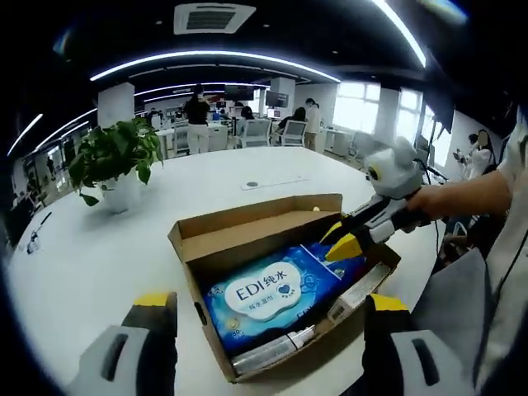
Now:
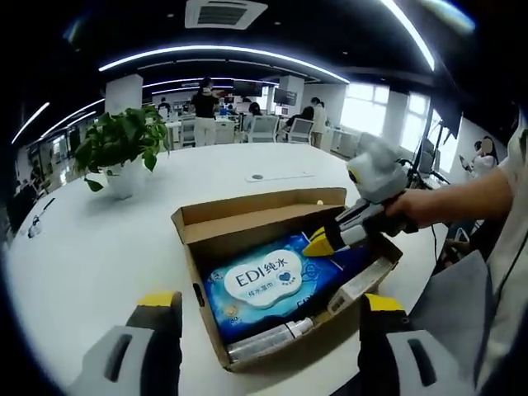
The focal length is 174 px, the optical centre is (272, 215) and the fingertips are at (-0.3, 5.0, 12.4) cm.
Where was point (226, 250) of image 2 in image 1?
[225, 265]
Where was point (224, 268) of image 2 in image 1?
[224, 283]
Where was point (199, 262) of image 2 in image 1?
[198, 278]
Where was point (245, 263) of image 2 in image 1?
[244, 277]
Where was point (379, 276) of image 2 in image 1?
[378, 282]
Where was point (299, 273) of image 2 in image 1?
[298, 285]
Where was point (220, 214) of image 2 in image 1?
[217, 226]
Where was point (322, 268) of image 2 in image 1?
[321, 279]
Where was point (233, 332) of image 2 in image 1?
[236, 344]
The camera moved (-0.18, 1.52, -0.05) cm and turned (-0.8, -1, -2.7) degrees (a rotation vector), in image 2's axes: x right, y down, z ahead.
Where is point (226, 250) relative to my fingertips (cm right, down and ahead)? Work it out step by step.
Same point in image 1: (225, 265)
Lens distortion: too large to triangulate
Estimated depth ≈ 23.4 cm
Right of the camera ≈ -6.4 cm
Down from the camera ≈ 4.9 cm
Offset = (right, down, depth) - fingertips = (-6.4, 4.9, 23.4) - (-0.3, 5.0, 12.4) = (-6.1, -0.1, 11.0) cm
Between the fingers? no
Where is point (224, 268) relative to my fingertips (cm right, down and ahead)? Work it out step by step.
Same point in image 1: (224, 283)
Lens distortion: too large to triangulate
Estimated depth ≈ 22.9 cm
Right of the camera ≈ -6.6 cm
Down from the camera ≈ 7.4 cm
Offset = (right, down, depth) - fingertips = (-6.6, 7.4, 22.9) - (-0.3, 5.0, 12.4) = (-6.3, 2.4, 10.5) cm
Between the fingers? no
